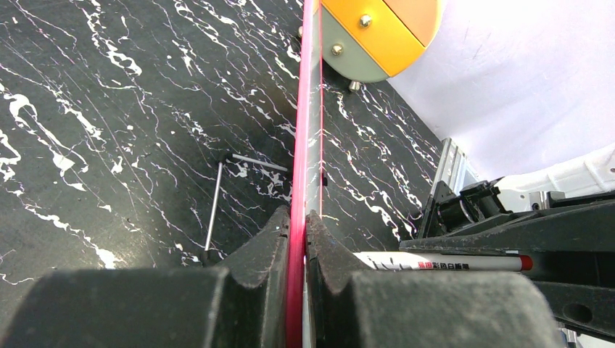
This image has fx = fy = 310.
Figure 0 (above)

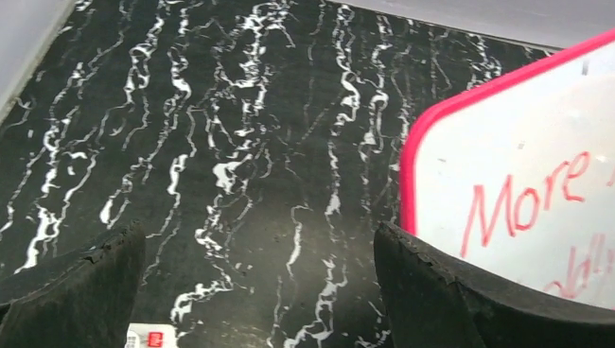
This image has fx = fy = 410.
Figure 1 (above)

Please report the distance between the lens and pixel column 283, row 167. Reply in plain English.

The picture puts pixel column 283, row 167 at a depth of 18.6 inches.

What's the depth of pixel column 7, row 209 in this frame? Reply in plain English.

Measured from the camera, pixel column 7, row 209 is 14.7 inches away.

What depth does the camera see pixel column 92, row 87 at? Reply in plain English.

The range from the camera to pixel column 92, row 87 is 18.5 inches.

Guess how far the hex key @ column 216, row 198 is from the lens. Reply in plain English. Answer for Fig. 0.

The hex key @ column 216, row 198 is at a depth of 15.4 inches.

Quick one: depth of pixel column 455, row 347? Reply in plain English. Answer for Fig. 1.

Pixel column 455, row 347 lies at roughly 3.5 inches from the camera.

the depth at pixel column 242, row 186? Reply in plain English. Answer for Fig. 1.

The z-distance from the camera to pixel column 242, row 186 is 17.6 inches.

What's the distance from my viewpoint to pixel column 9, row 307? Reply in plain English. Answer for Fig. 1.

The distance between the camera and pixel column 9, row 307 comes out to 2.7 inches.

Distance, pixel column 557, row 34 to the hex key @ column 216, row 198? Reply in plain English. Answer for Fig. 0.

Taking depth into account, pixel column 557, row 34 and the hex key @ column 216, row 198 are 28.9 inches apart.

